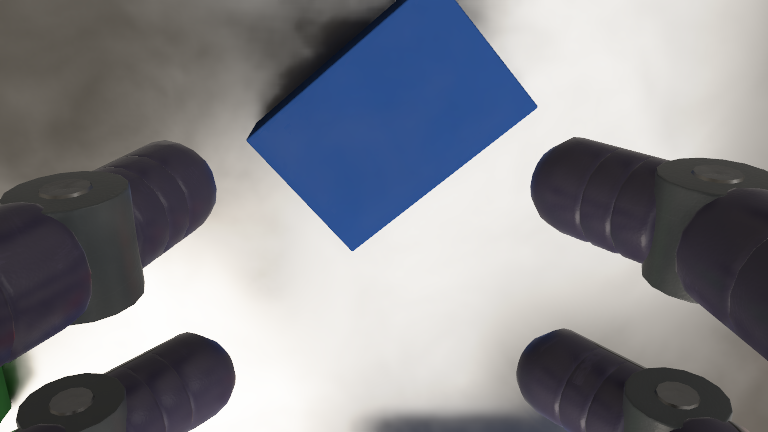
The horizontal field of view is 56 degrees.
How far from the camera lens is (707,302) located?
108 mm

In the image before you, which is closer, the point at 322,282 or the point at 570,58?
the point at 570,58

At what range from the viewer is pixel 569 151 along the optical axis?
0.444 ft

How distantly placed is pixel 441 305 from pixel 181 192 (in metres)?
0.204

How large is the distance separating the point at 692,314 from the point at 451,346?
10.9 cm

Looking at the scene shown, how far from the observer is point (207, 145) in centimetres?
29.1

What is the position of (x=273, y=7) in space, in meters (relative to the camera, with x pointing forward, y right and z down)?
(0.270, -0.042, -0.078)

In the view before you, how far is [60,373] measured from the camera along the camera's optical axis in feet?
1.090

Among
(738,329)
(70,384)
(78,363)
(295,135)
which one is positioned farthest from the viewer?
(78,363)

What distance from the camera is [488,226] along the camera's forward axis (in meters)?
0.305

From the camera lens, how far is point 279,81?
281 millimetres

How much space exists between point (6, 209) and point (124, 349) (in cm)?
23.9

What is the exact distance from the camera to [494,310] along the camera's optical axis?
32.1 cm

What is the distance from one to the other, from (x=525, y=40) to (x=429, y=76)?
46 millimetres

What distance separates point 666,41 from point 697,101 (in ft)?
0.093

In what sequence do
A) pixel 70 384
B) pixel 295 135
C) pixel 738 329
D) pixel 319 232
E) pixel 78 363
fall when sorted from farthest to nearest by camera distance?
pixel 78 363 > pixel 319 232 > pixel 295 135 > pixel 70 384 > pixel 738 329

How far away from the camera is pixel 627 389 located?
13.8 centimetres

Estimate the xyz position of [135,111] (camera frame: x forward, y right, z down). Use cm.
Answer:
(28.5, -9.9, -4.1)

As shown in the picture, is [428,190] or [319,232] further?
[319,232]

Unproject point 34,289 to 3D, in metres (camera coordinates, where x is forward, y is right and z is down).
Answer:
(0.100, -0.048, 0.010)

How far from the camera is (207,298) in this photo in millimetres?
318

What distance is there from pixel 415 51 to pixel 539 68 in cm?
5.6

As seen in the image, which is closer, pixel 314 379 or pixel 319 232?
pixel 319 232
